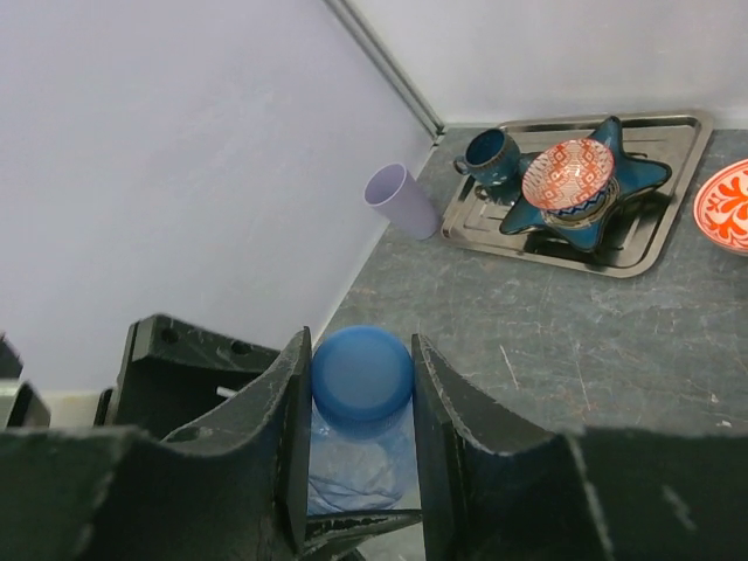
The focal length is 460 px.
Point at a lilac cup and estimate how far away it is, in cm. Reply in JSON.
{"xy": [401, 201], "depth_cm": 73.5}
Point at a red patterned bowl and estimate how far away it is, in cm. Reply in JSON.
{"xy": [568, 174], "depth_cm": 64.6}
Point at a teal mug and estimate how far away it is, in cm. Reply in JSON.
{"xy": [487, 151], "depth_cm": 75.7}
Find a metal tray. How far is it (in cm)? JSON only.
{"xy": [638, 248], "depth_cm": 56.1}
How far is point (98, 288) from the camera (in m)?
0.681
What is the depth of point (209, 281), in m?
0.782
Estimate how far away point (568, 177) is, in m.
0.646
